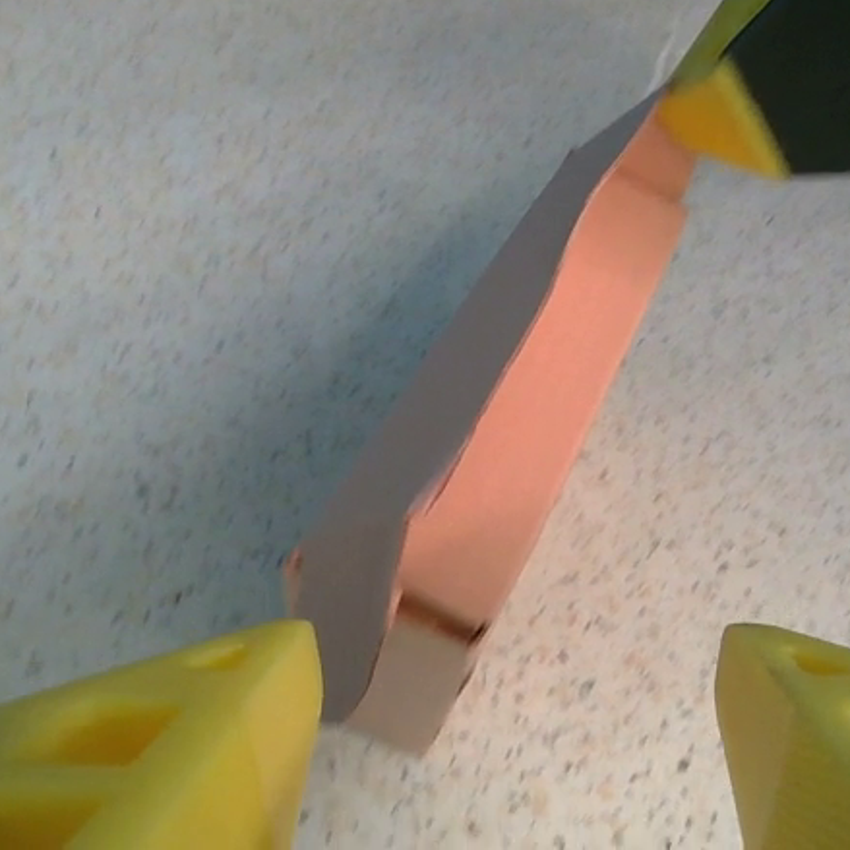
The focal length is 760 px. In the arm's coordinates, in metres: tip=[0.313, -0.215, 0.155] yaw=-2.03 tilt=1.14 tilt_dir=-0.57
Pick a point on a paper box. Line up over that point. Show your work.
Paper box: at (401, 577)
Going straight down, the gripper lands at: (395, 820)
Offset right in the image: about -0.012 m
Offset up in the image: about 0.025 m
Image right, in the arm's axes = (cos(yaw), sin(yaw)) = (cos(-2.03), sin(-2.03)) = (-0.443, -0.896)
Image up, in the arm's axes = (-sin(yaw), cos(yaw)) = (0.896, -0.443)
Move = offset right * image right + offset up * image up = -0.012 * (-0.443, -0.896) + 0.025 * (0.896, -0.443) = (0.028, 0.000) m
Goal = tip + move = (0.313, -0.215) + (0.028, 0.000) = (0.341, -0.215) m
Distance to move = sqrt(0.028^2 + 0.000^2) = 0.028 m
Lined up before moving (within 0.02 m)? 0.028 >= 0.02, so no
